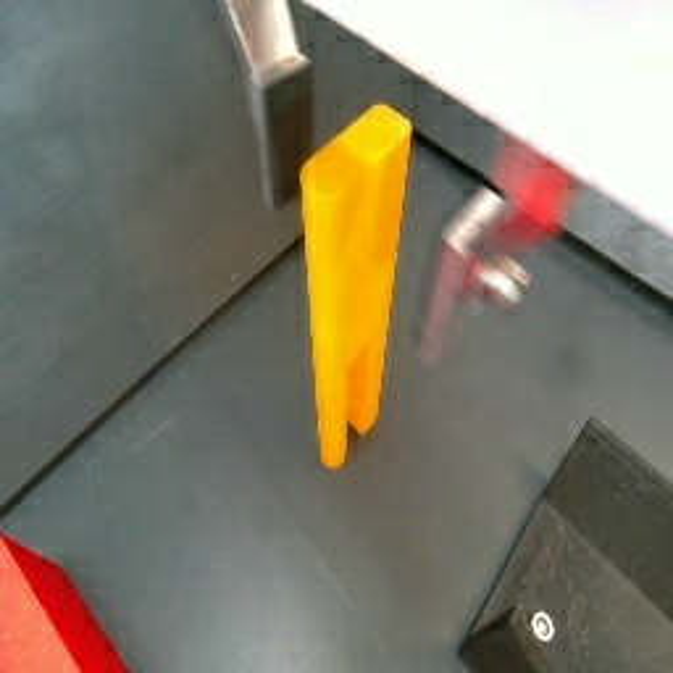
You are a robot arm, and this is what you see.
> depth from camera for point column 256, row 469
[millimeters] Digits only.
241
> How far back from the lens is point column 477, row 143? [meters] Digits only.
0.336
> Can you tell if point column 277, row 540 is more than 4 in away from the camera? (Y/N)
Y.
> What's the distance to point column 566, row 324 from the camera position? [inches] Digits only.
11.0
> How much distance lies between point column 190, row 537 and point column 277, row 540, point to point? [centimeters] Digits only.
4.8
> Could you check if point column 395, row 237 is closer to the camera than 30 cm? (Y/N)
Y.
